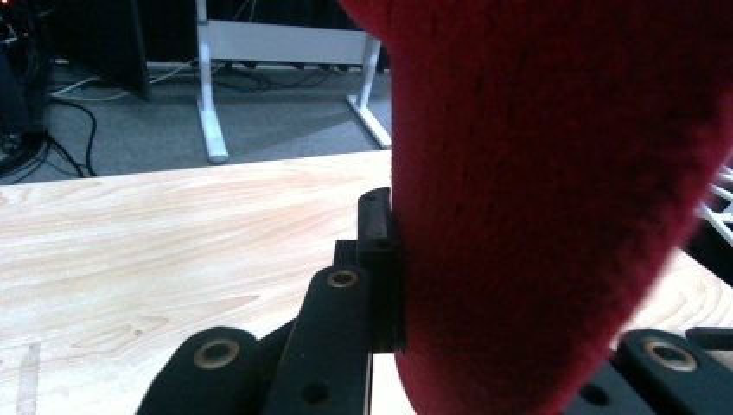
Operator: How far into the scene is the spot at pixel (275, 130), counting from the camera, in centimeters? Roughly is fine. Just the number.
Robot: 162
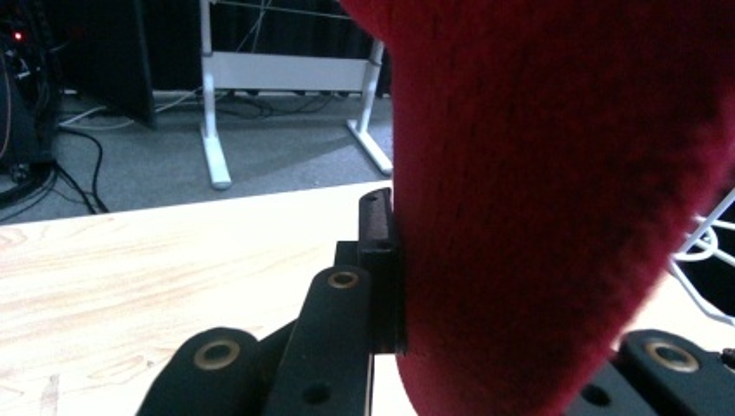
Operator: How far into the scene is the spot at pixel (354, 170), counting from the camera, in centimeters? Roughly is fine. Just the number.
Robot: 170
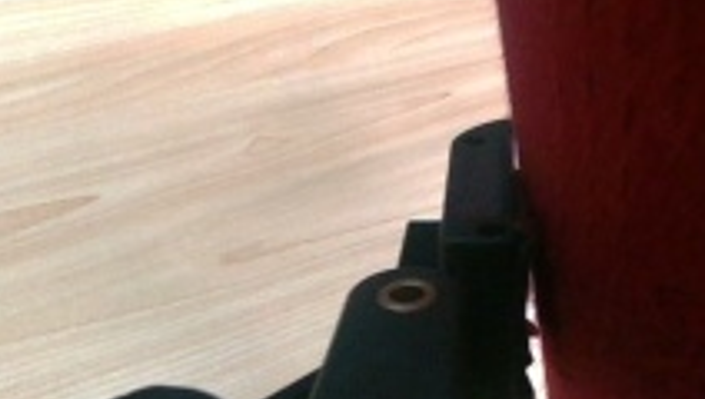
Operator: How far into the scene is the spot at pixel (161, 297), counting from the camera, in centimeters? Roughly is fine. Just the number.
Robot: 29
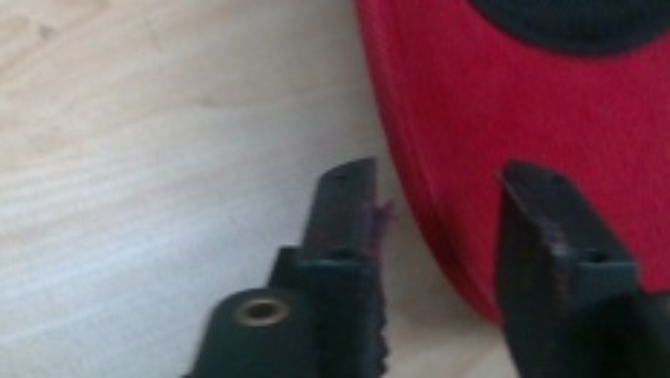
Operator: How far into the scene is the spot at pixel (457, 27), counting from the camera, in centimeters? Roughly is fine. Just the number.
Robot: 19
